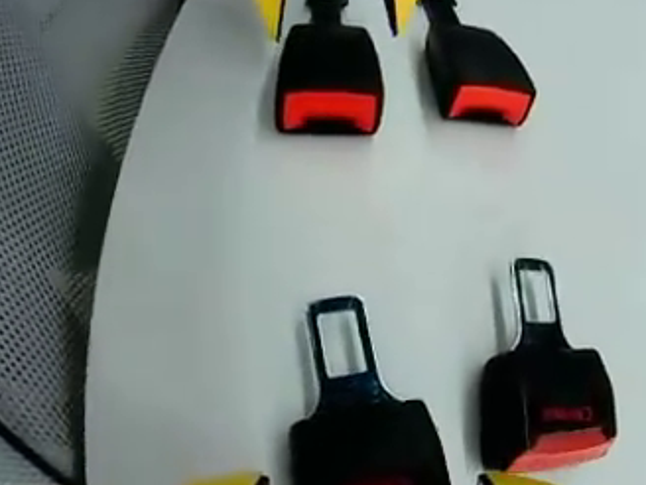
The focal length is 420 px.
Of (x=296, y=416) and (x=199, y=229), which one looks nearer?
(x=296, y=416)

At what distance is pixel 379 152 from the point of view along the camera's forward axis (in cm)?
21.0

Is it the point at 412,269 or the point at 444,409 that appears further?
the point at 412,269

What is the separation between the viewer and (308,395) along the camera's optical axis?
15.1 centimetres

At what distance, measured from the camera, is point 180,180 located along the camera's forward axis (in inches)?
7.69

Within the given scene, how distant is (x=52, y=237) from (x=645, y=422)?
301 mm

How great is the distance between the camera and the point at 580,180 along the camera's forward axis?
0.217 meters

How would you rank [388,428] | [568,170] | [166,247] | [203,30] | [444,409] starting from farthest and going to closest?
[203,30]
[568,170]
[166,247]
[444,409]
[388,428]

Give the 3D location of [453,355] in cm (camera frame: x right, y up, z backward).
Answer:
(5.4, -4.6, -16.2)

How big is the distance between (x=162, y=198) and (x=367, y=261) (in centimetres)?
10.1

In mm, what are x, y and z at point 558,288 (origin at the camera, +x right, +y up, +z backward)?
(115, -20, -180)

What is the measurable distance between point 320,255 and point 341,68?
9.4 centimetres

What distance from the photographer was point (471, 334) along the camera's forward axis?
0.547 ft

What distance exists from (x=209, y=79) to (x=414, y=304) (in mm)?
175

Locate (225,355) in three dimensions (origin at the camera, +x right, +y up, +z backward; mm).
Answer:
(-39, -43, -157)

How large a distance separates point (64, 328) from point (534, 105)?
0.979ft

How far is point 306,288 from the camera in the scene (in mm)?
172

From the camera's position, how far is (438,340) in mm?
165

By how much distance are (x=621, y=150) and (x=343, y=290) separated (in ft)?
0.756

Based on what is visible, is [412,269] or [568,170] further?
[568,170]

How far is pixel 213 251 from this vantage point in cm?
17.8

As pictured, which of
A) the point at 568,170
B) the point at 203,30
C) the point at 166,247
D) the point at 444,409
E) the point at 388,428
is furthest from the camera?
the point at 203,30

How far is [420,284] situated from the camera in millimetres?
176
